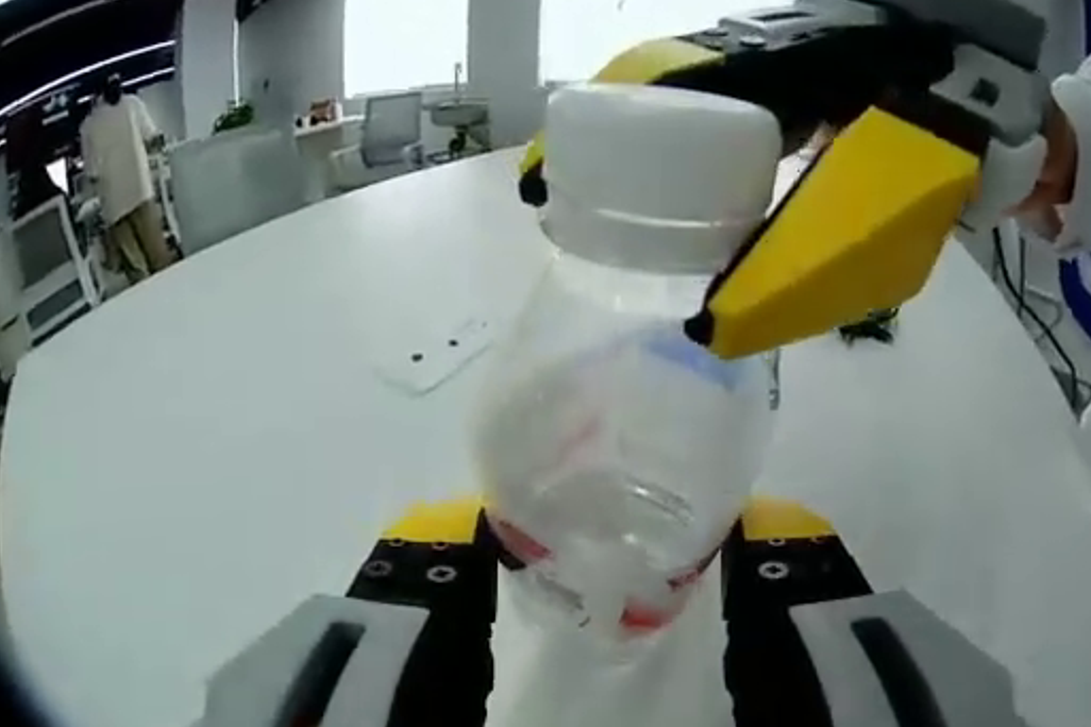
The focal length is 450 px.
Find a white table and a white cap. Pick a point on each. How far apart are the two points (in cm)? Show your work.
White table: at (237, 434), depth ≈ 22.4 cm
White cap: at (656, 177), depth ≈ 5.3 cm
Difference across the image ≈ 28.9 cm
Depth difference = 22.4 − 5.3 = 17.1 cm
Straight-line distance = √(difference across the image² + depth difference²) = √(28.9² + 17.1²) = 33.6 cm
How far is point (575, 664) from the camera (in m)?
0.14
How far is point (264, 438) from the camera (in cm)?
22.7
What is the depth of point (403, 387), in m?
0.29
